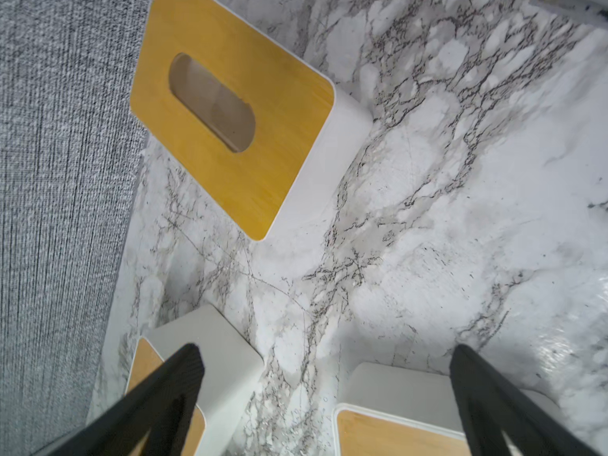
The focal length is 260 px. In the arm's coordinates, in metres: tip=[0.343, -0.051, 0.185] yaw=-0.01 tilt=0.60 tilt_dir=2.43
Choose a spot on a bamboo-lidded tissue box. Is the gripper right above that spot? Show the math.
Bamboo-lidded tissue box: pixel (257, 123)
Where the gripper would land: (416, 255)
Gap right in the image ≈ -0.102 m
Gap up in the image ≈ 0.103 m
Image right, in the arm's axes = (cos(yaw), sin(yaw)) = (cos(-0.01), sin(-0.01)) = (1.000, -0.010)
Image up, in the arm's axes = (-sin(yaw), cos(yaw)) = (0.010, 1.000)
Move = gap right × image right + gap up × image up = -0.102 × (1.000, -0.010) + 0.103 × (0.010, 1.000) = (-0.101, 0.104) m
Goal = tip + move = (0.343, -0.051) + (-0.101, 0.104) = (0.242, 0.053) m
Distance to move = √((-0.101)² + 0.104²) = 0.145 m
Lined up (within 0.02 m)? 0.145 ≥ 0.02, so no
